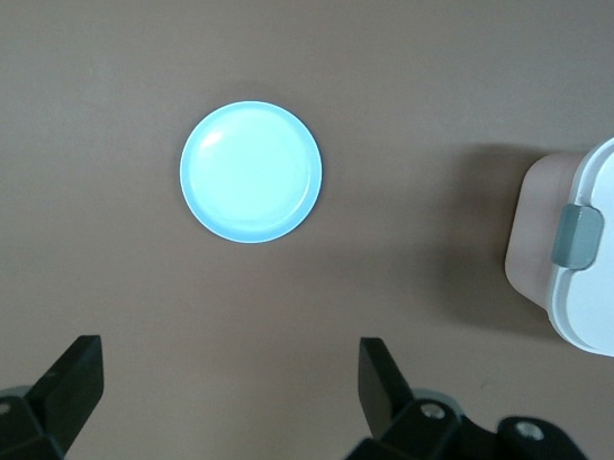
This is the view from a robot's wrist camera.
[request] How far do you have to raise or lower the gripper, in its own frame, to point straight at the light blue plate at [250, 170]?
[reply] 2.4 in up
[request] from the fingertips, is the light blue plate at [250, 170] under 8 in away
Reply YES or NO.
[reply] NO
